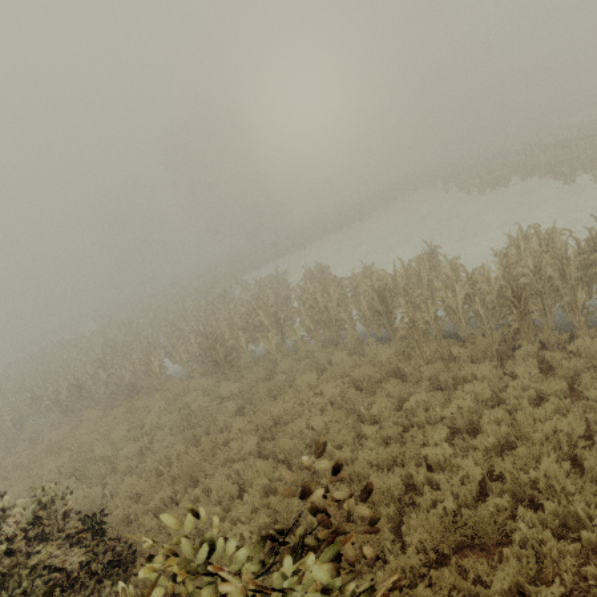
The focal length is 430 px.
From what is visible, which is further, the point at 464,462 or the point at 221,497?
the point at 221,497

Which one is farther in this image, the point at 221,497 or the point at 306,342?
the point at 306,342

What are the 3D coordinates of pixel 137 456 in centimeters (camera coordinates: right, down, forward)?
(-446, 444, 1158)

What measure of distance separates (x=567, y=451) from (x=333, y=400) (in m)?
5.52

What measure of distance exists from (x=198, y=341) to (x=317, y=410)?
9268mm

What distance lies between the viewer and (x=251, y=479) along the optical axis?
26.4 feet

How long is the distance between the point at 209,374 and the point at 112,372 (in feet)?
16.6

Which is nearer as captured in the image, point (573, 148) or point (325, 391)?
point (325, 391)

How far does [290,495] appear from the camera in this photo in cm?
269

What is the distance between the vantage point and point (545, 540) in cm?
470

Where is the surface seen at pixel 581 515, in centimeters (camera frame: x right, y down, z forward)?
(337, 258, 465)

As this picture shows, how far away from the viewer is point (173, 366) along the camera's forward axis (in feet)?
68.2

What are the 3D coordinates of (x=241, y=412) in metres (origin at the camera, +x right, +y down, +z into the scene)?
(-1.65, 3.36, 12.11)

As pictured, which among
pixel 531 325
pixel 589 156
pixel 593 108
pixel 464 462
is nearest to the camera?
pixel 464 462

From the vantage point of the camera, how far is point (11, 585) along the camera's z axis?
545 centimetres

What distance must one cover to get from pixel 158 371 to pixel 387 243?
59.1 ft

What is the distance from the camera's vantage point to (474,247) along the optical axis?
64.3ft

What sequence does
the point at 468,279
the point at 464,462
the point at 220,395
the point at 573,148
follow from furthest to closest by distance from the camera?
the point at 573,148, the point at 220,395, the point at 468,279, the point at 464,462

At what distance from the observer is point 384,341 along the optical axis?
1290cm

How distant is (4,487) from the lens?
13.0 m
